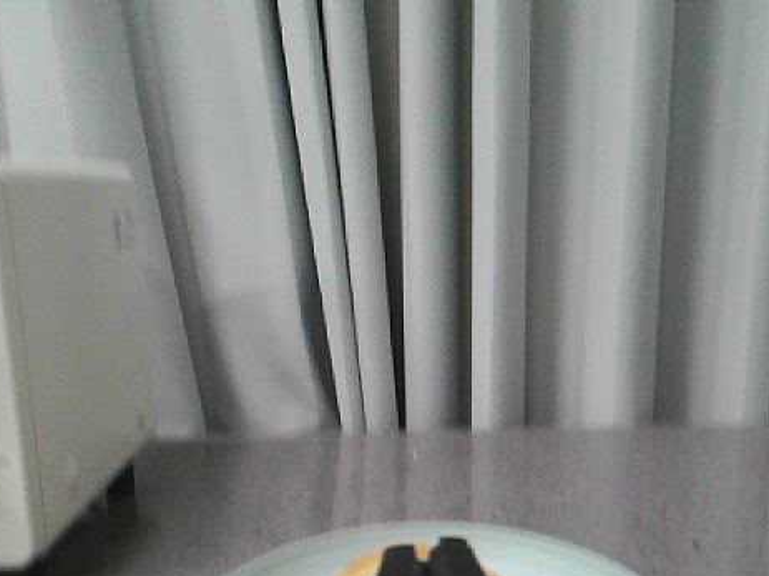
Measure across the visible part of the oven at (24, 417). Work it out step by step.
True span ≈ 18.3 cm
Edge pixels: (24, 165), (24, 568)
Span in pixels = 568 - 165 = 403 px
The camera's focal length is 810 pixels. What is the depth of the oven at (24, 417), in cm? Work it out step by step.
Distance from the camera = focal length * true span / span in pixels = 810 * 18.3 / 403 = 36.8 cm
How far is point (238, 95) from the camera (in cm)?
65.1
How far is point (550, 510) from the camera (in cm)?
51.0
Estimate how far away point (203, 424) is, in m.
0.696
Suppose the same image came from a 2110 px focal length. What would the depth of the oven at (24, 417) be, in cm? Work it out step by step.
Distance from the camera = focal length * true span / span in pixels = 2110 * 18.3 / 403 = 95.8 cm
